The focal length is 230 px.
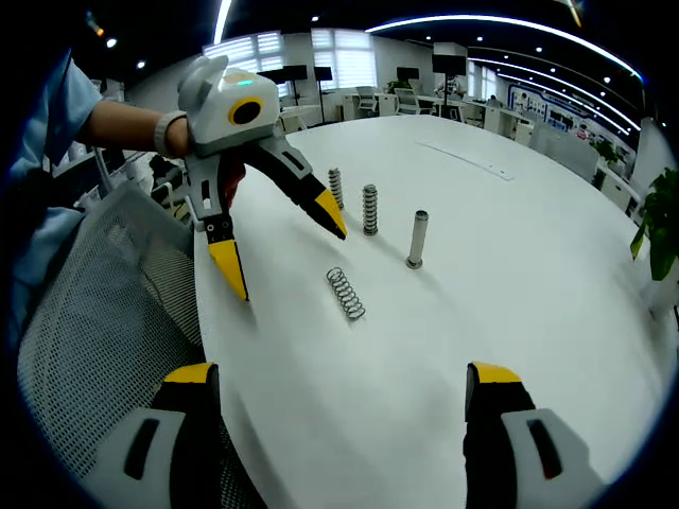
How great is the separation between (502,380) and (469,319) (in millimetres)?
105

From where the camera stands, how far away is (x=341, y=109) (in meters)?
4.091

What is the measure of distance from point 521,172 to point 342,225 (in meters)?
0.534

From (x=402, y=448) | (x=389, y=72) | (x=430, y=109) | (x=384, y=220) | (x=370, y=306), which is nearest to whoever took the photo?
(x=402, y=448)

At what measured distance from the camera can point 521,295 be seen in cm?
17.6

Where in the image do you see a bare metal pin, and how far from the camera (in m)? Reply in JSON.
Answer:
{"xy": [416, 239], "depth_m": 0.195}

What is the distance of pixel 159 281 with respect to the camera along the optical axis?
0.229 metres

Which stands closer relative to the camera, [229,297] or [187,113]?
[187,113]

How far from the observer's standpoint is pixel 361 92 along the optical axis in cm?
333.5

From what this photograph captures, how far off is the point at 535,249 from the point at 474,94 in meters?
6.755

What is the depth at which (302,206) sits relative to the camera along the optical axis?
0.211 m

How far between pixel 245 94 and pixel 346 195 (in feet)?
0.763

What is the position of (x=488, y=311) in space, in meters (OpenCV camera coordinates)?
(0.132, 0.044, 0.172)

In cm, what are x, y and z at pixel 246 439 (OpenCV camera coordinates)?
(-7.0, 12.7, 11.3)

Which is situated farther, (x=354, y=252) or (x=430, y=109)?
(x=430, y=109)

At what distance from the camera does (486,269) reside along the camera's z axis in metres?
0.206

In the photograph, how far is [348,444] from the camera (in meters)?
0.112

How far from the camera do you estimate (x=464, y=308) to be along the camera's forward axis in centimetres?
17.8

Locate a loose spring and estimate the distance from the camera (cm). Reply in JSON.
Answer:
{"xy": [345, 294], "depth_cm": 19.2}
